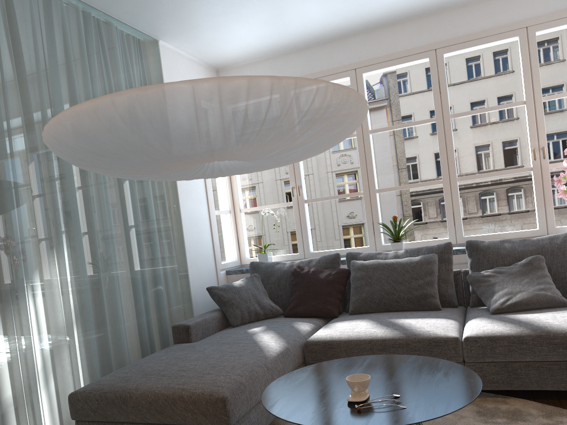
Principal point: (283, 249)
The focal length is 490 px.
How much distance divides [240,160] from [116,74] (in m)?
1.84

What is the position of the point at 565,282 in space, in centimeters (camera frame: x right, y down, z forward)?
(185, 22, 322)

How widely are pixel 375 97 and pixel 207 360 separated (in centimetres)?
5997

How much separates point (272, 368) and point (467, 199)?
56927 millimetres

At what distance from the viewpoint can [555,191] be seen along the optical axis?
164ft

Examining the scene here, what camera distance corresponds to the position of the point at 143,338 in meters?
3.48

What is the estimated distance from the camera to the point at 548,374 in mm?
2595

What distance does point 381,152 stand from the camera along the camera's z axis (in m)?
59.0

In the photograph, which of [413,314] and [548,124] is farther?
[548,124]

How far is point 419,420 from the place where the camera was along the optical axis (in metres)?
1.53

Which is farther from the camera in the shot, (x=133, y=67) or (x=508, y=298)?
(x=133, y=67)

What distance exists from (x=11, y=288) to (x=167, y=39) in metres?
2.45

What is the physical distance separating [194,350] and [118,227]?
1.02m

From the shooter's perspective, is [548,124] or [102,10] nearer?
[102,10]

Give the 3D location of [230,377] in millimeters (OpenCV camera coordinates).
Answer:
(-263, 637, 2439)

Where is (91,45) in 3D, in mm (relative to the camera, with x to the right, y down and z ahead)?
(-1289, -1365, 3280)

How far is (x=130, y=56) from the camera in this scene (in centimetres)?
366

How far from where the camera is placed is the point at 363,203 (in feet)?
199

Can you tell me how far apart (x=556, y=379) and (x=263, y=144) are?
78.1 inches

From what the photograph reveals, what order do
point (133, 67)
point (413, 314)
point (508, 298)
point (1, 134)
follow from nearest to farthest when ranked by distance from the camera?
point (1, 134) → point (508, 298) → point (413, 314) → point (133, 67)

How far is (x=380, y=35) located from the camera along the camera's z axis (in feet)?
14.0

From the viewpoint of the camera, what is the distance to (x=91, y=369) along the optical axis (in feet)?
9.85

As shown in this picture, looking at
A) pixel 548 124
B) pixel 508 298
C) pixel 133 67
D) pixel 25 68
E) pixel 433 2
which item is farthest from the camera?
pixel 548 124
